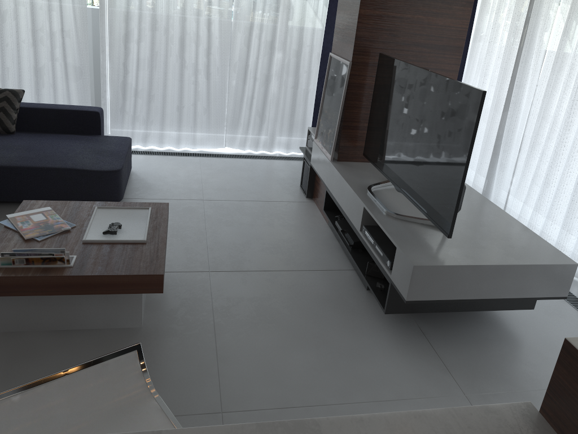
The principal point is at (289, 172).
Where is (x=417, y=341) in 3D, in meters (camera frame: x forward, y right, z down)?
(2.55, 0.66, 0.86)

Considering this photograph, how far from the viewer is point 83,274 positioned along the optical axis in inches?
86.2

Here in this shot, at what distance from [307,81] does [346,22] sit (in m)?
1.61

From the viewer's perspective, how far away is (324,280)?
9.84 feet

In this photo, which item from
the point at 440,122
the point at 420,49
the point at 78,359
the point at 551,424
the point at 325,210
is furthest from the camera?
the point at 325,210

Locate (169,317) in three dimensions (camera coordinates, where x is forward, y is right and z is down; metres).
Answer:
(2.52, -0.60, 0.73)

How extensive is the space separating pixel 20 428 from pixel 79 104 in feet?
13.5

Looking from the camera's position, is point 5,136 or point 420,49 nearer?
point 420,49

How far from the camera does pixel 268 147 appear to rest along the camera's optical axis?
5.20 meters

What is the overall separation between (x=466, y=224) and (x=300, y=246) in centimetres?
112

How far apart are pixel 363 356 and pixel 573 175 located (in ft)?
6.80

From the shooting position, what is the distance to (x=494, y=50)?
14.1ft

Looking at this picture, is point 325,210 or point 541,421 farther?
point 325,210

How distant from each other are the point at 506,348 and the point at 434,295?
1.97 ft

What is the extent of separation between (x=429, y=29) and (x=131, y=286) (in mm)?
2472

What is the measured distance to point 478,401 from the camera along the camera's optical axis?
86.4 inches

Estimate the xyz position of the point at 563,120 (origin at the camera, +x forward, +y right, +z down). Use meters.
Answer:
(3.43, 1.89, -0.36)

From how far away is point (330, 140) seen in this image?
361cm

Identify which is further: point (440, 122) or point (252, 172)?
point (252, 172)

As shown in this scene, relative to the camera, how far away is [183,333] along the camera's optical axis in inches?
95.0

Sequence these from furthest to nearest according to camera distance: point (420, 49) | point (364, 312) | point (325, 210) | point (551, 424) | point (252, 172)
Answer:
point (252, 172)
point (325, 210)
point (420, 49)
point (364, 312)
point (551, 424)

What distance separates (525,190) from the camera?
3855 millimetres

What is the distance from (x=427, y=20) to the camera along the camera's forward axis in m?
3.32
